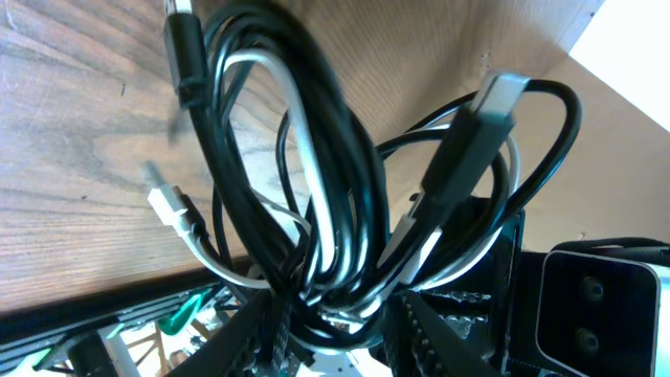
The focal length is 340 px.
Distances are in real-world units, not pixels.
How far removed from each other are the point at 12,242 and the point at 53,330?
11.2 cm

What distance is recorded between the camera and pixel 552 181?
33.88 inches

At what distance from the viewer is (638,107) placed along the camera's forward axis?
0.80 metres

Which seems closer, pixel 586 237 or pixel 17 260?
pixel 17 260

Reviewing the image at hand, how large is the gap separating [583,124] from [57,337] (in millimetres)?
1053

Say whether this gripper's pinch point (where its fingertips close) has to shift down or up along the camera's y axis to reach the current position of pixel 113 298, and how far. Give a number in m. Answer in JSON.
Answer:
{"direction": "down", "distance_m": 0.064}

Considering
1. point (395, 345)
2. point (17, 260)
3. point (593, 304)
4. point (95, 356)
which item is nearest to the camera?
point (395, 345)

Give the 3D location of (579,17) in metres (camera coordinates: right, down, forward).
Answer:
(0.453, -0.322, 0.630)

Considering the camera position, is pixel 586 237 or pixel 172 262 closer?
pixel 172 262

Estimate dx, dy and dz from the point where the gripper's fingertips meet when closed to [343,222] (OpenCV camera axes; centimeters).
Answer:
(0.3, -2.4, 0.5)

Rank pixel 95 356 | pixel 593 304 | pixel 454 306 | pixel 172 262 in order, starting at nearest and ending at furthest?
pixel 593 304 < pixel 454 306 < pixel 95 356 < pixel 172 262

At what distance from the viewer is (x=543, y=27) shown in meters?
0.53

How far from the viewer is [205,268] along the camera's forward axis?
16.23 inches

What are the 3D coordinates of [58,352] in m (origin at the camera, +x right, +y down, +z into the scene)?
(-0.226, 0.132, 0.272)

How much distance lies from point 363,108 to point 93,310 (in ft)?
0.98

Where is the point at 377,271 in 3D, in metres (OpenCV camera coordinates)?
(0.012, 0.025, 0.103)

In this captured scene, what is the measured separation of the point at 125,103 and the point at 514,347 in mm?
212

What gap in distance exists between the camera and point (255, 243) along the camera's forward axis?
4.44 inches

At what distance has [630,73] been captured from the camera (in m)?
0.76

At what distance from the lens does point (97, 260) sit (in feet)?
0.82

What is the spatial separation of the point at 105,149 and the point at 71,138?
1.8 centimetres

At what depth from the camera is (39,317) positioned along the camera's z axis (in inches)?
9.73

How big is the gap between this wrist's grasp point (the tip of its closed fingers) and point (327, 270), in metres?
0.01

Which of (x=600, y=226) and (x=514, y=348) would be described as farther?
(x=600, y=226)

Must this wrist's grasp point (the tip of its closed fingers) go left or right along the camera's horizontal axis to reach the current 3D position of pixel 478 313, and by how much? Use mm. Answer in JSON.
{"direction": "right", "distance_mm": 61}

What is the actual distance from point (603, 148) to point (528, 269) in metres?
0.88

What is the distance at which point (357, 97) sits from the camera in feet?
1.02
